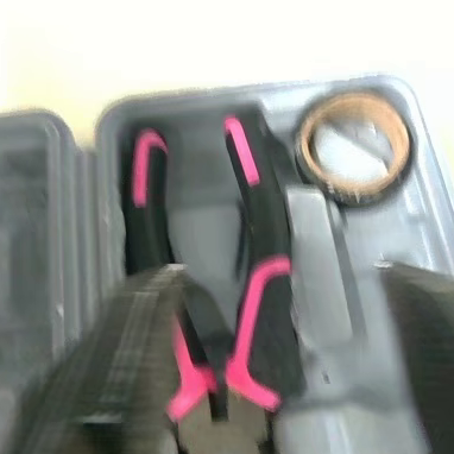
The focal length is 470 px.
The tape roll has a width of 0.04 m.
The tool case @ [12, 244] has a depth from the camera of 0.15 m.
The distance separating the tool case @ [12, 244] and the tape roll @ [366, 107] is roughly 0.13 m.
